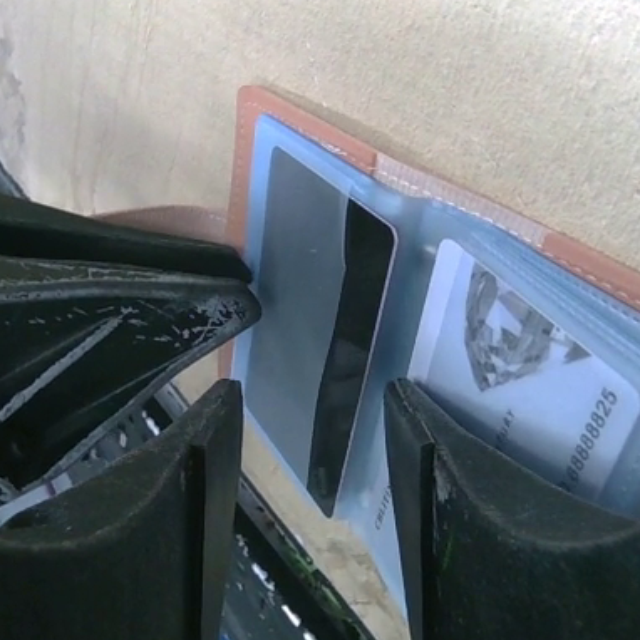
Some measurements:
- the white VIP card at (511, 376) side relative to gripper (left/right): Right
